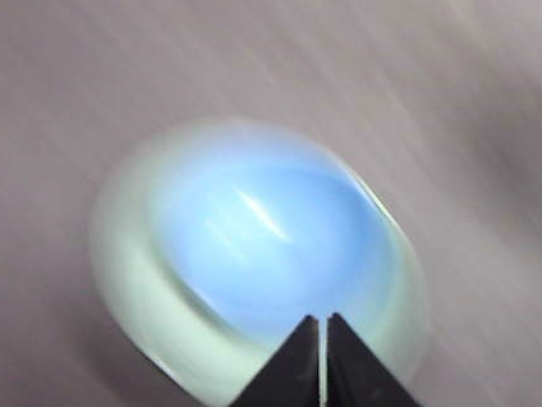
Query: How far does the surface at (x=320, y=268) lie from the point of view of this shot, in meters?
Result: About 0.411 meters.
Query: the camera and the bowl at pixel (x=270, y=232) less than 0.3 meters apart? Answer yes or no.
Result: No.
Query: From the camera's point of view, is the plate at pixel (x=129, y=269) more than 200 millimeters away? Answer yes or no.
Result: Yes.
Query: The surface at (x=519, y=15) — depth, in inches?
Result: About 26.6 inches.
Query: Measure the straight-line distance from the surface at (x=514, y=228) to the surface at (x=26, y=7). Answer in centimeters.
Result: About 50.2 centimeters.
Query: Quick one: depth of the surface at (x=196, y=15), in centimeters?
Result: About 60.7 centimeters.
